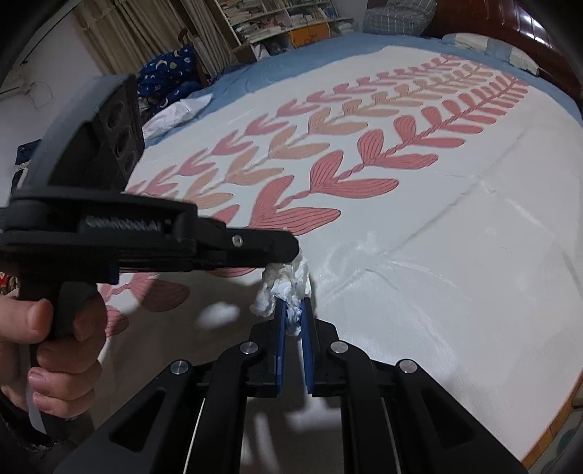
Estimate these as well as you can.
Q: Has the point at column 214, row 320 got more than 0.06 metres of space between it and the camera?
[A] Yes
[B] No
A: A
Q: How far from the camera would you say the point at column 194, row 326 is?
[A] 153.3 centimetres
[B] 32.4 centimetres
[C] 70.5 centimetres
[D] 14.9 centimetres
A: D
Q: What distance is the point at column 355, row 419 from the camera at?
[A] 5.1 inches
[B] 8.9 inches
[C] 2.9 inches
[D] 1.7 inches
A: D
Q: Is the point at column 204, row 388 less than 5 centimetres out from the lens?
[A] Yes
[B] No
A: B
